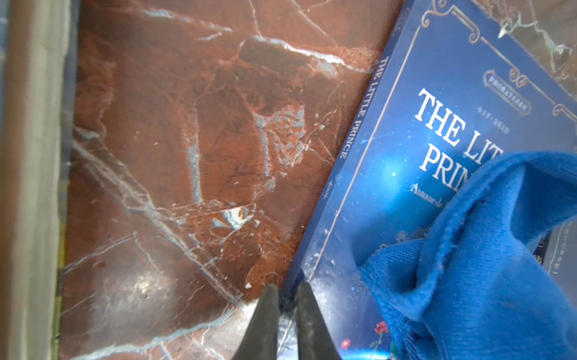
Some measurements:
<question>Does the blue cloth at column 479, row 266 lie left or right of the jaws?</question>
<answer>right</answer>
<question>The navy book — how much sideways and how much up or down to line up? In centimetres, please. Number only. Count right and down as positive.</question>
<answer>[9.7, -7.3]</answer>
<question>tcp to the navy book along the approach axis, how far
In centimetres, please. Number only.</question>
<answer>5.6</answer>
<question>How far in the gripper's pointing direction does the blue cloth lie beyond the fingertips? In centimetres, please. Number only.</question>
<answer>0.8</answer>
